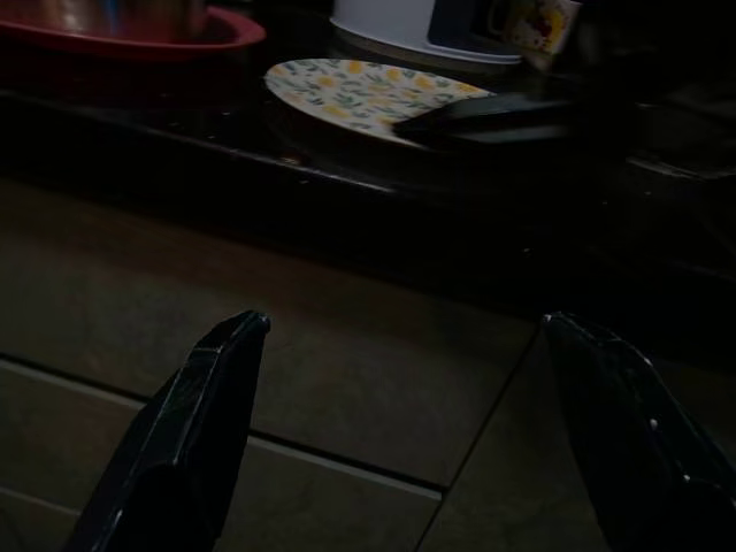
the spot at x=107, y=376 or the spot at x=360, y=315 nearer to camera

Looking at the spot at x=107, y=376 and the spot at x=360, y=315, what sits nearer the lens is the spot at x=360, y=315.

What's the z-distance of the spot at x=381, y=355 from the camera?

Measured from the camera, the spot at x=381, y=355 is 27.8 centimeters away.

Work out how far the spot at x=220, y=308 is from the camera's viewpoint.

The depth of the spot at x=220, y=308 is 28.5 centimeters.

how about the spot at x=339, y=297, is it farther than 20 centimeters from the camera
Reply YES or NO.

YES

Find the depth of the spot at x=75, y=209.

Relative to the camera, the spot at x=75, y=209 sits at a depth of 26.9 centimeters.

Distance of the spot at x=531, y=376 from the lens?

The spot at x=531, y=376 is at a depth of 26.6 centimeters.

